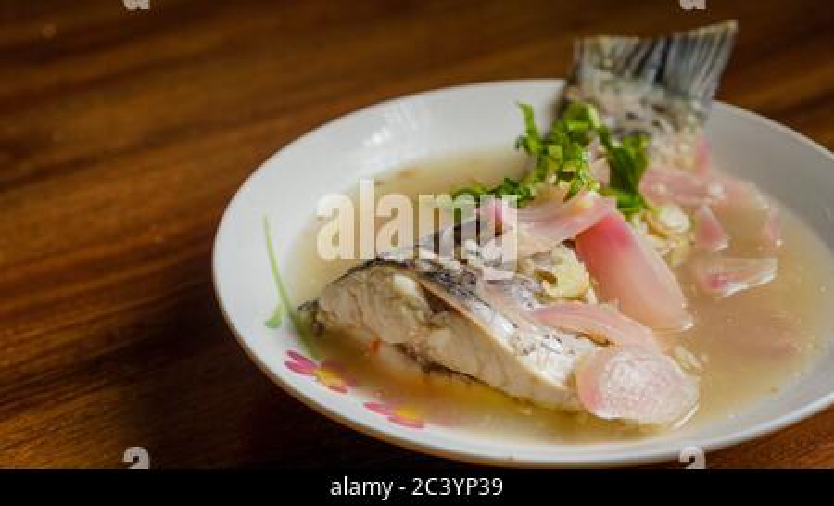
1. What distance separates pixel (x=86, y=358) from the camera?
530 mm
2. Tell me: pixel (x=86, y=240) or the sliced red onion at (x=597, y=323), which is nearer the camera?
the sliced red onion at (x=597, y=323)
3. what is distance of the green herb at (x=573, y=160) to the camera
541 mm
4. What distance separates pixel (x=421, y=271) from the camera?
478 mm
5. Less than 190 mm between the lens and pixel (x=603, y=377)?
no
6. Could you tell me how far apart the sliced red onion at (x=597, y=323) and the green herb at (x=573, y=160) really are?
80 mm
